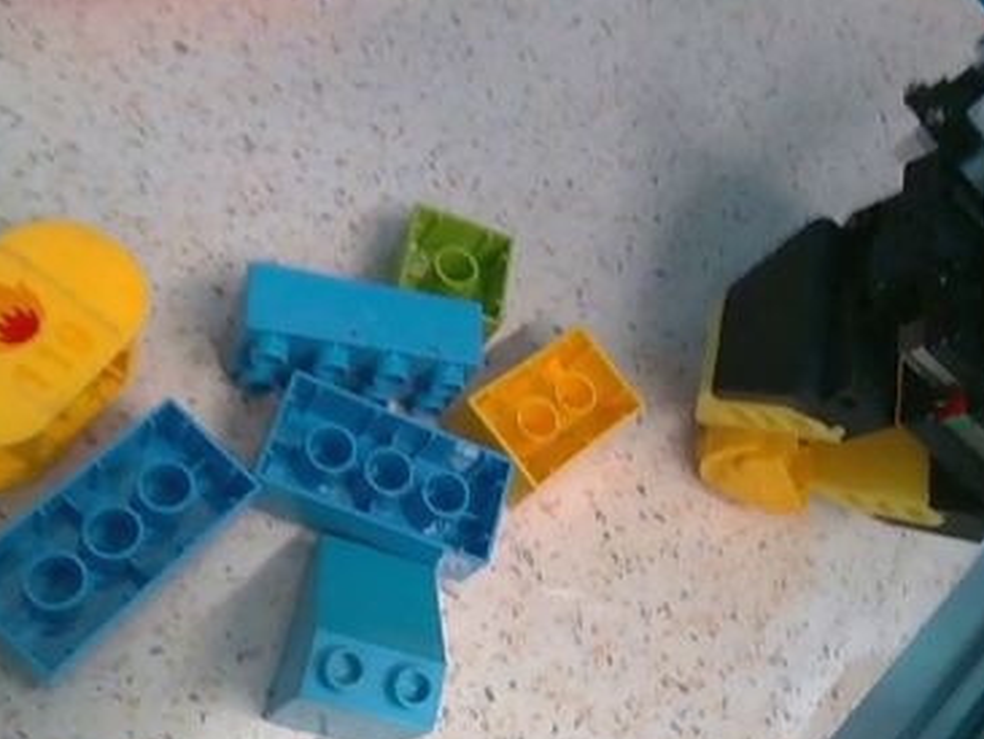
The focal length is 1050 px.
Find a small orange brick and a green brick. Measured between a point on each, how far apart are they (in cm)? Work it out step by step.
Small orange brick: pixel (556, 403), depth ≈ 30.4 cm
Green brick: pixel (456, 268), depth ≈ 30.8 cm
Difference in the image plane ≈ 4.9 cm
Depth difference = 30.8 - 30.4 = 0.4 cm
Total distance = sqrt(difference in the image plane^2 + depth difference^2) = sqrt(4.9^2 + 0.4^2) = 4.9 cm
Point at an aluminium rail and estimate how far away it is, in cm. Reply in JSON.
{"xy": [901, 702], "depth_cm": 34.3}
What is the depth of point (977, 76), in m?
0.305
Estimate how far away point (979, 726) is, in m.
0.353
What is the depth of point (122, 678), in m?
0.247
